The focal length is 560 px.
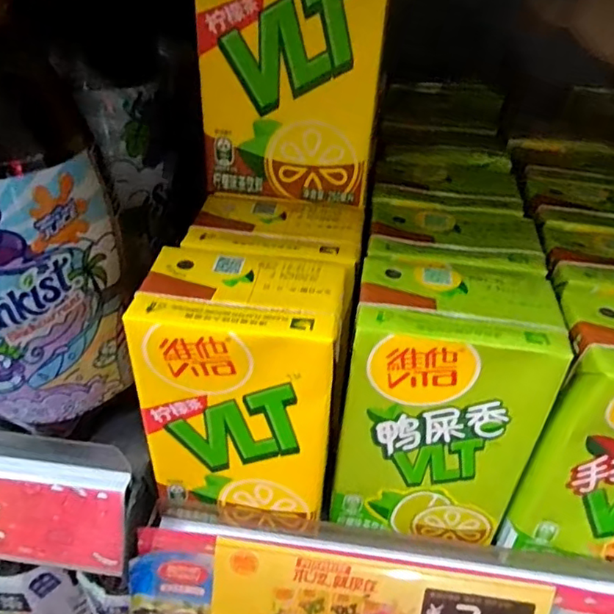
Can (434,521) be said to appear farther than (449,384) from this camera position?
Yes

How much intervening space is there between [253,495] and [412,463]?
60 mm

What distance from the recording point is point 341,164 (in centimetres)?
21.5

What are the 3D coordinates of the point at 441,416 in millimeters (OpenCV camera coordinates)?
(44, 36, 184)

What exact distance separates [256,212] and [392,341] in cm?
8.3

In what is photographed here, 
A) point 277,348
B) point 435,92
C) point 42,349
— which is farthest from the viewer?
point 435,92

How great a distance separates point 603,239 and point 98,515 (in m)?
0.22

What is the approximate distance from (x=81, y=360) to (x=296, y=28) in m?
0.14

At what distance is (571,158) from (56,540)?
0.941 feet

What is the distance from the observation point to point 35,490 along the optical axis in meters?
0.21

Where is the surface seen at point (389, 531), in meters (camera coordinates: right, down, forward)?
(0.033, 0.089, 0.223)

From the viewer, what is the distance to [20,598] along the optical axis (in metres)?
0.30

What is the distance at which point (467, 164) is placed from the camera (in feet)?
0.89

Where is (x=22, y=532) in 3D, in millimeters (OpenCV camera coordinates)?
(-111, 88, 218)

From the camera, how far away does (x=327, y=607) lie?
0.22 m

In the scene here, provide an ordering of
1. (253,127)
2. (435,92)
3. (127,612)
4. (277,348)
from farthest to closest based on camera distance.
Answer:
(435,92) > (127,612) > (253,127) > (277,348)

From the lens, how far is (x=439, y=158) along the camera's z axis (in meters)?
0.27

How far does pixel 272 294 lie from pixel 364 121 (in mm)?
76

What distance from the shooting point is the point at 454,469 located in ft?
0.65

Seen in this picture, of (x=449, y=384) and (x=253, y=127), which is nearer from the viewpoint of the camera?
(x=449, y=384)

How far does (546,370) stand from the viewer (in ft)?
0.54

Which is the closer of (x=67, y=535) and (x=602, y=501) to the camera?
(x=602, y=501)

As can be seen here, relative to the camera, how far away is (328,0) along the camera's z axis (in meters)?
0.18
